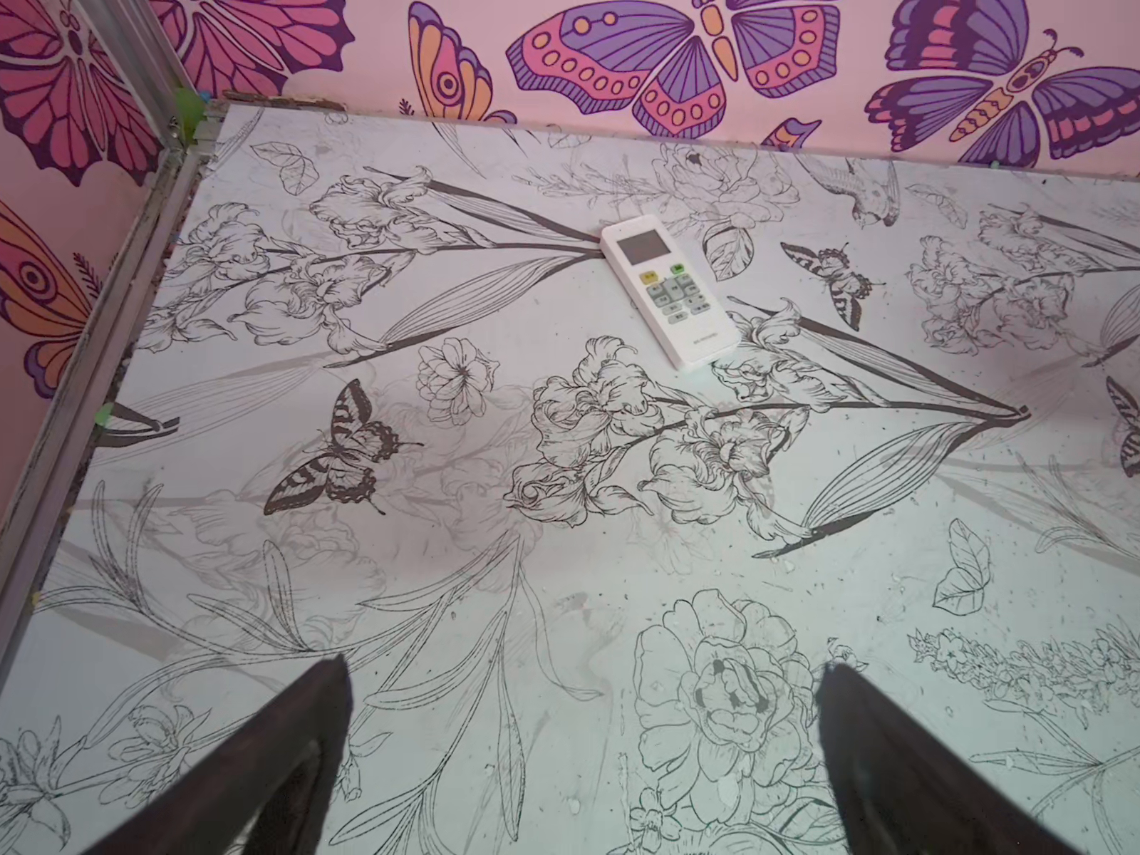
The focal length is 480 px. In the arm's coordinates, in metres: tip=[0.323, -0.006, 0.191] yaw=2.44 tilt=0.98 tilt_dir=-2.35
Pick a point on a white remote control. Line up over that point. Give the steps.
White remote control: at (695, 330)
Going straight down, the gripper lands at: (533, 701)
Offset right in the picture ≈ 0.107 m
Offset up in the picture ≈ 0.222 m
Picture right, in the arm's axes = (cos(yaw), sin(yaw)) = (cos(2.44), sin(2.44)) = (-0.764, 0.645)
Picture up, in the arm's axes = (-sin(yaw), cos(yaw)) = (-0.645, -0.764)
Move = offset right × picture right + offset up × picture up = 0.107 × (-0.764, 0.645) + 0.222 × (-0.645, -0.764) = (-0.225, -0.101) m
Target = tip + move = (0.323, -0.006) + (-0.225, -0.101) = (0.098, -0.107) m
Distance to move = √((-0.225)² + (-0.101)²) = 0.247 m
Lined up before the move (within 0.02 m)? 0.247 ≥ 0.02, so no
